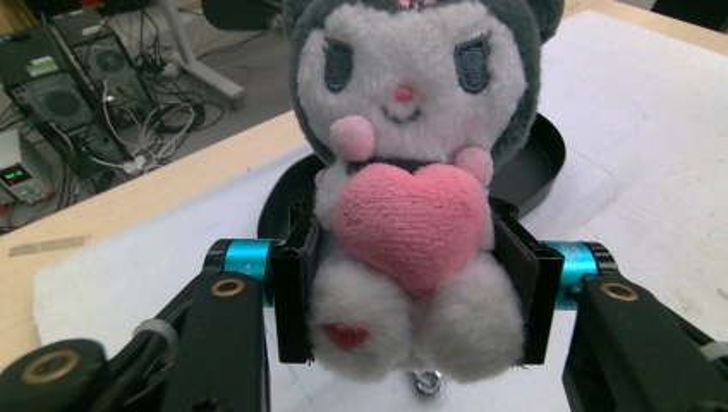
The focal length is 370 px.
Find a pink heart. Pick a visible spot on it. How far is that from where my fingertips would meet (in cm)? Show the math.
Where the fingertips would meet: pixel (395, 230), depth ≈ 11.4 cm
Pink heart: pixel (409, 225), depth ≈ 7.1 cm
Forward = object depth - fingertip depth = 7.1 - 11.4 = -4.3 cm
Right of the fingertips ≈ -0.1 cm
Down from the fingertips ≈ -0.4 cm
Distance = √(forward² + right² + down²) = √((-4.3)² + (-0.1)² + (-0.4)²) = 4.3 cm
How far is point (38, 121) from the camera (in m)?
1.12
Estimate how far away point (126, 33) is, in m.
1.94
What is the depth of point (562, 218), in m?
0.32
